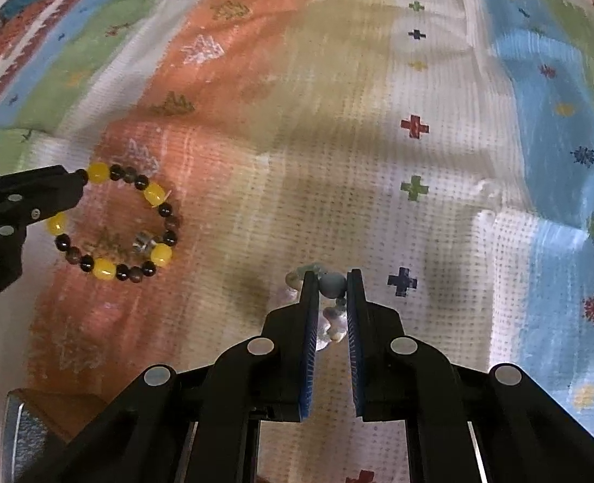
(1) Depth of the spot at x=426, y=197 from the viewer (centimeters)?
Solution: Approx. 18.4 centimeters.
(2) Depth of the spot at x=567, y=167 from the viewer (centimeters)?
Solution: Approx. 17.9 centimeters.
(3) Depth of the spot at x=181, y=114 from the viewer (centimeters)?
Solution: Approx. 23.4 centimeters.
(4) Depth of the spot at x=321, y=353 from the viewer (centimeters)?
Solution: Approx. 16.7 centimeters.
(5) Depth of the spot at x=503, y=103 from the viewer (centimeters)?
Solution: Approx. 20.4 centimeters.
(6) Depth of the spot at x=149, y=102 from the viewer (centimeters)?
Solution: Approx. 24.3 centimeters.
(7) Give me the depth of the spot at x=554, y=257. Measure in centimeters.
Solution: Approx. 16.4 centimeters.
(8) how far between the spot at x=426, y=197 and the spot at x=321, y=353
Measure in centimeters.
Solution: Approx. 10.6 centimeters.
